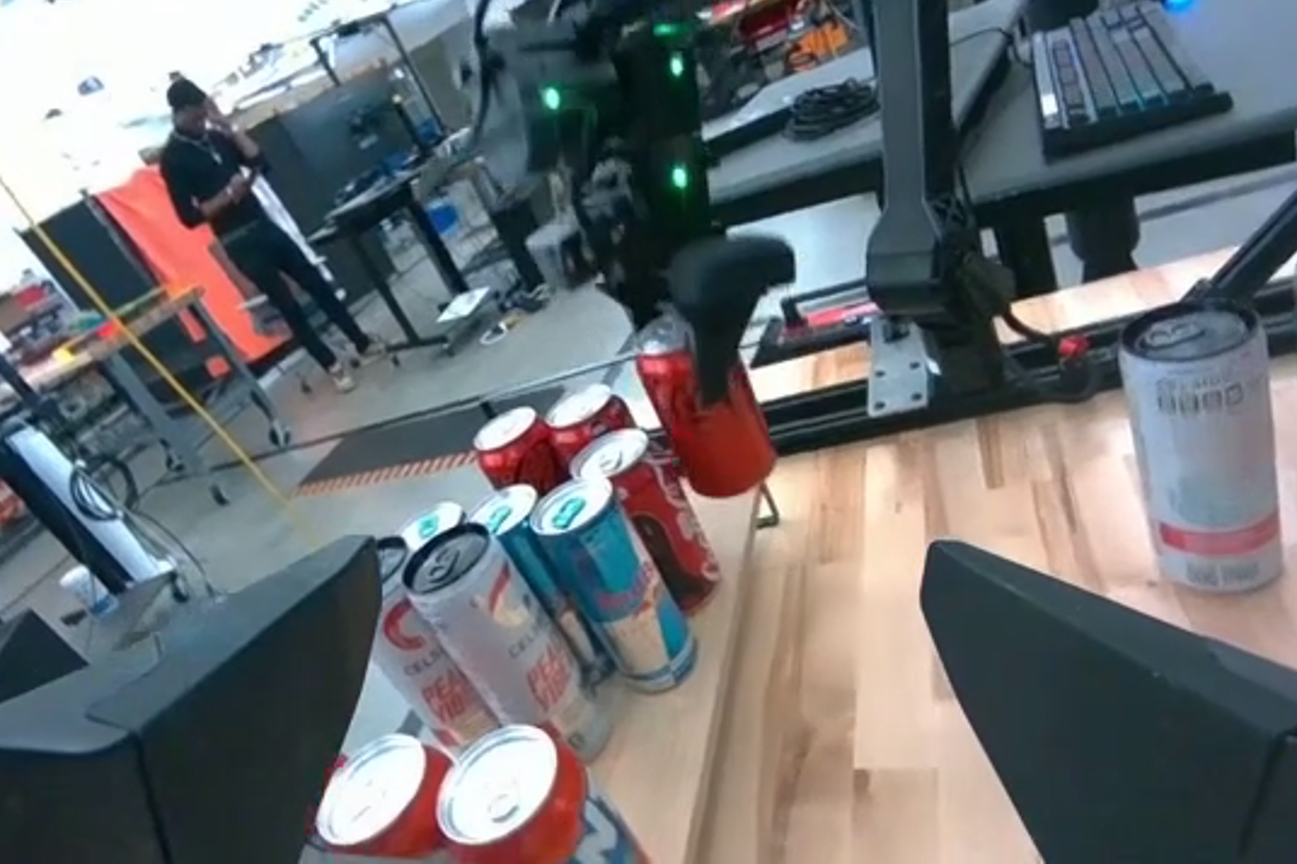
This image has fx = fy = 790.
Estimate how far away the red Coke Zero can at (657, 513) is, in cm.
52.2
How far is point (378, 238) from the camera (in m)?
4.83
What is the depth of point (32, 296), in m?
4.78
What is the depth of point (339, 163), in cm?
432.2
